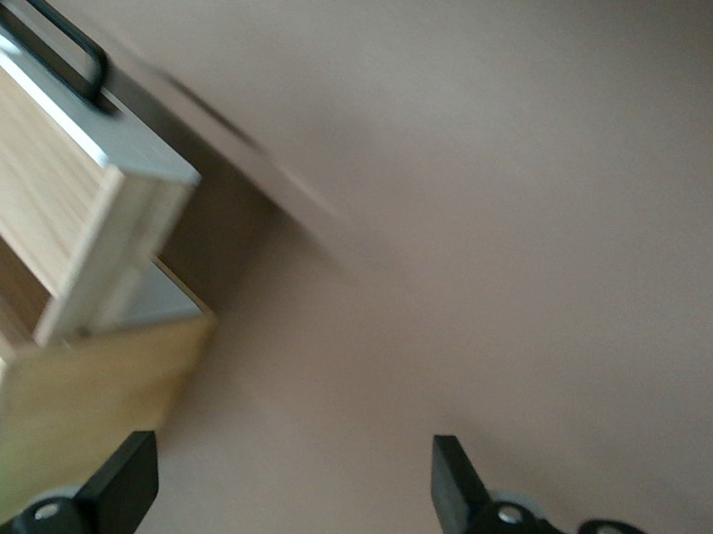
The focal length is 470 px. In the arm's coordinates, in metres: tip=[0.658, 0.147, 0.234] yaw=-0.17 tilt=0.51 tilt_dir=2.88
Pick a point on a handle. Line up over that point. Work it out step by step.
Handle: at (88, 85)
Going straight down, the gripper lands at: (457, 328)
Error right in the picture ≈ -0.251 m
Error up in the picture ≈ 0.193 m
Picture right, in the arm's axes = (cos(yaw), sin(yaw)) = (cos(-0.17), sin(-0.17)) = (0.986, -0.169)
Picture up, in the arm's axes = (-sin(yaw), cos(yaw)) = (0.169, 0.986)
Move = error right · picture right + error up · picture up = -0.251 · (0.986, -0.169) + 0.193 · (0.169, 0.986) = (-0.215, 0.233) m
New position = tip + move = (0.658, 0.147) + (-0.215, 0.233) = (0.443, 0.380) m
Length of the move = √((-0.215)² + 0.233²) = 0.317 m
Already lined up (within 0.02 m)? 0.317 ≥ 0.02, so no
